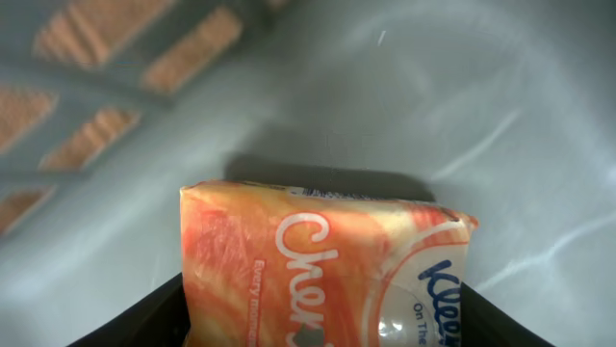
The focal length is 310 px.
Is pixel [478, 280] further away from the camera than pixel [397, 236]?
Answer:
yes
At what distance from the camera does pixel [237, 99] appear?
Answer:
10.0 centimeters
Length of the straight line joining pixel [539, 280] and pixel [484, 173]?
Answer:
4.0 centimeters
Estimate how far from the lens pixel [552, 301] is.
Answer:
10.0 centimeters
Estimate the distance from the camera to pixel [484, 173].
Answer:
9.7 centimeters
what depth is pixel [539, 280] at
Answer:
10.0 centimeters
